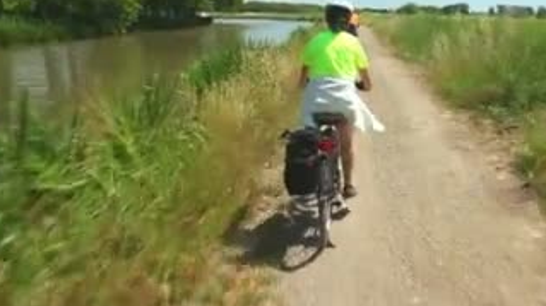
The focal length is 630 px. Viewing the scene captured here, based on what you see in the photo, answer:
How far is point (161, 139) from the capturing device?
20.8 feet

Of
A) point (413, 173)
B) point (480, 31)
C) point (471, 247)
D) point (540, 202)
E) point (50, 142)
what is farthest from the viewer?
point (480, 31)

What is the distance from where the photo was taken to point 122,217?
449 cm

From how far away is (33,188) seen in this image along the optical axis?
3.79m

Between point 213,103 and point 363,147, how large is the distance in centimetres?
268

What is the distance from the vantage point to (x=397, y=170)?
822cm

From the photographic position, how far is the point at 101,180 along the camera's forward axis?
15.5ft

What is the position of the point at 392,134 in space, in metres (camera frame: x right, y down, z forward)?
(2.04, -0.32, 10.58)

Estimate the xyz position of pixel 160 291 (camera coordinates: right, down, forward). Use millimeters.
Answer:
(-734, 911, 4283)

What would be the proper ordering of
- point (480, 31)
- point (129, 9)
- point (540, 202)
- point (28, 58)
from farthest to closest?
point (129, 9) > point (28, 58) > point (480, 31) > point (540, 202)

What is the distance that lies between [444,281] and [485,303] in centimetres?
45

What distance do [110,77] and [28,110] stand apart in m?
2.98

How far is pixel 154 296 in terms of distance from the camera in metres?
4.19

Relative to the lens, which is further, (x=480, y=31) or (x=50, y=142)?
(x=480, y=31)

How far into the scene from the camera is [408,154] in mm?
9101

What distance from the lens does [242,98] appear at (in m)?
8.77

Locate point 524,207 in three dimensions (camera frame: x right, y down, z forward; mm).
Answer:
(2630, 575, 6415)

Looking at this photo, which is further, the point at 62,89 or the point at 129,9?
the point at 129,9

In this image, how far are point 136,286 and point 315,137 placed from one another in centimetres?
211

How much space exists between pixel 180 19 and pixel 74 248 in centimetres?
7661

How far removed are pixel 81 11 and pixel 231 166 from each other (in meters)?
49.1

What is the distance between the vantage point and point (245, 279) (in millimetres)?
4846

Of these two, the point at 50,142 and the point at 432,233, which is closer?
the point at 50,142
